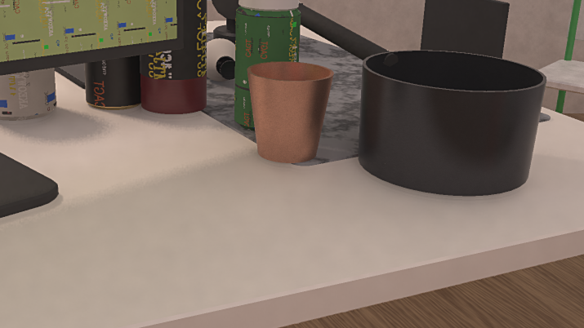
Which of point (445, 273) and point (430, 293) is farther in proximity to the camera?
point (430, 293)

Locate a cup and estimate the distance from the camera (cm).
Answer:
[288,108], 67.0 cm

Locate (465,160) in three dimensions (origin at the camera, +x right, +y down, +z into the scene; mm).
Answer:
(150, -3, 625)

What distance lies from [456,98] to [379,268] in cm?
17.4

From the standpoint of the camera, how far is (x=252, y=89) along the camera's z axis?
684 mm

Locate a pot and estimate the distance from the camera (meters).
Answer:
(441,121), 0.615 meters

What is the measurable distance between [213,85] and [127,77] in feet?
0.50

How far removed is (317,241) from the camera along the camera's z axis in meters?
0.55

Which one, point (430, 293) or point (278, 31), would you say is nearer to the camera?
point (278, 31)

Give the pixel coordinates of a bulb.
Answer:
[220,59]

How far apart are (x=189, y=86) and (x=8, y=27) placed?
0.813 feet

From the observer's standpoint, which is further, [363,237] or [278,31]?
[278,31]

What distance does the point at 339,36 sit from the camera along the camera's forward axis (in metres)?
0.78

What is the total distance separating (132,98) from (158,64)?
0.06m

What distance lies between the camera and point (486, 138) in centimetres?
61.9

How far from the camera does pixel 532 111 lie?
2.084 feet

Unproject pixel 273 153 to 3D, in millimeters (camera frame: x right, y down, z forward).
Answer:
(-18, -10, 697)

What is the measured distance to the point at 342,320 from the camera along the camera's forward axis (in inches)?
73.65

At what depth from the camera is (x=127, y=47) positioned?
0.70 meters

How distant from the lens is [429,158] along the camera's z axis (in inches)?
24.82
